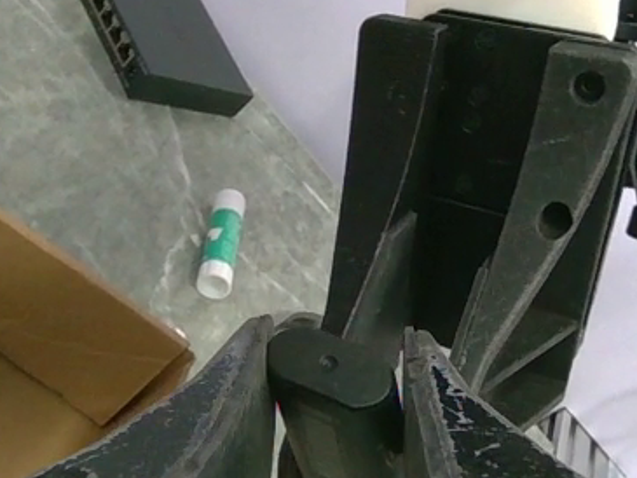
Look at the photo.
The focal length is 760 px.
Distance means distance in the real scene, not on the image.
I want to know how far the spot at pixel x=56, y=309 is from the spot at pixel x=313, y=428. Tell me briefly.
Estimated: 20.1 centimetres.
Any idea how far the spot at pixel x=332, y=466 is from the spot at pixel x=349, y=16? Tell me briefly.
55.4 centimetres or so.
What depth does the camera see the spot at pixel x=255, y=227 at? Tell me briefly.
Depth: 51.3 centimetres.
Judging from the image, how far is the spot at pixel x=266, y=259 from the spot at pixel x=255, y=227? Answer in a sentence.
I'd say 2.6 centimetres.
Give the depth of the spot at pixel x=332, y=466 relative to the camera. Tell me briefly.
14.0 centimetres from the camera.
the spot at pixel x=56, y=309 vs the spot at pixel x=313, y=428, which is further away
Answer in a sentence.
The spot at pixel x=56, y=309 is farther.
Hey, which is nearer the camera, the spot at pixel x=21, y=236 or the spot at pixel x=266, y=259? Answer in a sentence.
Pretty sure it's the spot at pixel x=21, y=236.
